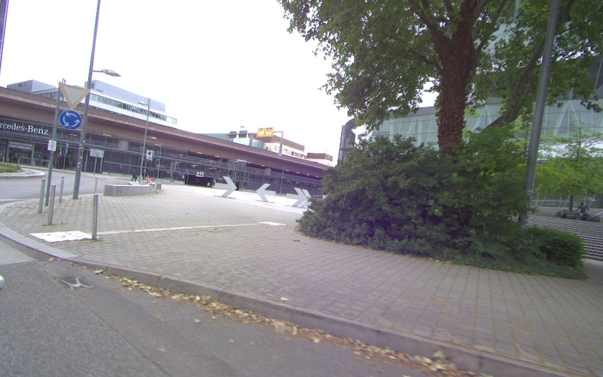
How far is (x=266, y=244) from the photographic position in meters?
7.53

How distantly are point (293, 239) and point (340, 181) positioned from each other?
4100 millimetres

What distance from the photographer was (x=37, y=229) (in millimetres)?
6934

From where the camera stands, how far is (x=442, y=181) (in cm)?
962

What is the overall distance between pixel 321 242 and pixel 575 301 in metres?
5.55

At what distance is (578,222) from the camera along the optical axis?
2305cm

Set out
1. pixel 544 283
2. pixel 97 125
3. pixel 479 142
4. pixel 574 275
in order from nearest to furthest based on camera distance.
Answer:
pixel 544 283 < pixel 574 275 < pixel 479 142 < pixel 97 125

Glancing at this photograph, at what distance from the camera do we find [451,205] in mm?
9161

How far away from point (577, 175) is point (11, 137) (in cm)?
7916

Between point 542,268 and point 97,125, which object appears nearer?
point 542,268

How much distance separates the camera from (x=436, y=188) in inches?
393

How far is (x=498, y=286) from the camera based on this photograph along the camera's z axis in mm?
5937

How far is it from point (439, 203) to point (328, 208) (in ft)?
11.4

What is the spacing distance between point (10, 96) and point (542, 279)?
7289cm

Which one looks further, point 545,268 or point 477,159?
point 477,159

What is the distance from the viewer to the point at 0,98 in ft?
178

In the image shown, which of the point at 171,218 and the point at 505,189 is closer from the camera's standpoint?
the point at 505,189

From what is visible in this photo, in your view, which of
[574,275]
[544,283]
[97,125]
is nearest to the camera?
[544,283]

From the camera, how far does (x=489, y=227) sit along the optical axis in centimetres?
947

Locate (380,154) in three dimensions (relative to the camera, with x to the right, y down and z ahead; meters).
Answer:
(2.82, -1.18, 11.48)

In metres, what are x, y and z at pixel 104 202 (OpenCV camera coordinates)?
(-8.00, 0.54, 13.19)

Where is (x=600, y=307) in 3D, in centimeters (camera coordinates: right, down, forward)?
(511, 196, 538)

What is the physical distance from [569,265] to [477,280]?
6195 millimetres
